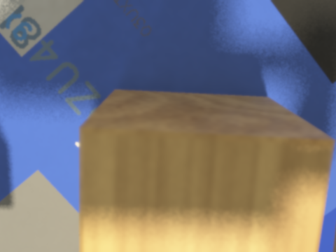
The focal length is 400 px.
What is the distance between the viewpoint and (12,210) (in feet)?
0.447

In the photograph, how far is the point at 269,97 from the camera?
0.127 metres

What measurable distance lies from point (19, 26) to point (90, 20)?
2.2 cm

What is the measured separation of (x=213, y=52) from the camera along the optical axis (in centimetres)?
12.4

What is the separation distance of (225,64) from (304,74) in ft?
0.082

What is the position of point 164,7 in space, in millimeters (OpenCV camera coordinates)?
(-1, -36, 121)

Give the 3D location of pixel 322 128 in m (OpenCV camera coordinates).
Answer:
(0.050, 0.001, 0.129)

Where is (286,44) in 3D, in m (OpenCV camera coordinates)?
(0.036, -0.025, 0.123)

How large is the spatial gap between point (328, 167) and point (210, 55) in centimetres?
5.9

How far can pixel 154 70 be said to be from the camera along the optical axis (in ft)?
0.411

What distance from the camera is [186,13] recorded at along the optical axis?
121 millimetres

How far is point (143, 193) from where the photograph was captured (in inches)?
3.04

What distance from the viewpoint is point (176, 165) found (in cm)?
7.6

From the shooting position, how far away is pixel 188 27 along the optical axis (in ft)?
0.401

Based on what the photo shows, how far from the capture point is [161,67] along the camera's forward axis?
125 mm

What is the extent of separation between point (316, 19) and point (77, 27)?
0.240ft

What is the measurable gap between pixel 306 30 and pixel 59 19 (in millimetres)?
76
